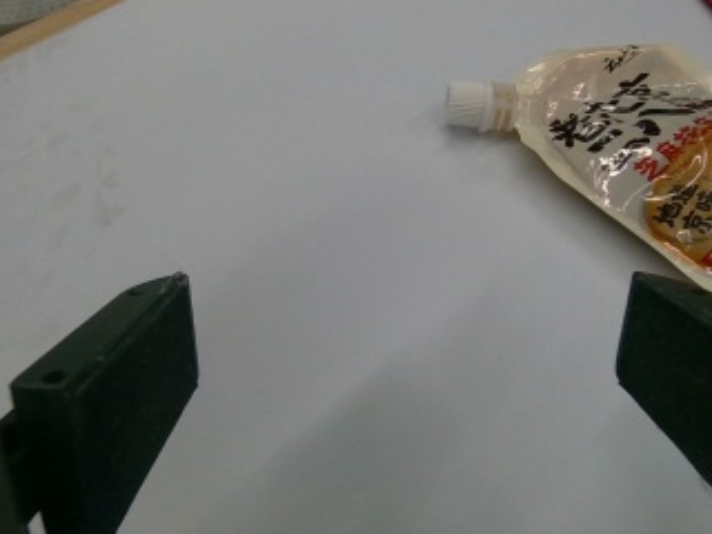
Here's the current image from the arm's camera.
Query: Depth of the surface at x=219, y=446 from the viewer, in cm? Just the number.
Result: 14.4
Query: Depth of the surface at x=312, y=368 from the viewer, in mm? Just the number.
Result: 154
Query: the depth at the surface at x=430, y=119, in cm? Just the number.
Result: 21.2
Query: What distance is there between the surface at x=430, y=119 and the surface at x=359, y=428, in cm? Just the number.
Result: 13.7
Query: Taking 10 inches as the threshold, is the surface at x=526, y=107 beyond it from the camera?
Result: No.
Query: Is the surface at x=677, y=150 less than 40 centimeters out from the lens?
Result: Yes.
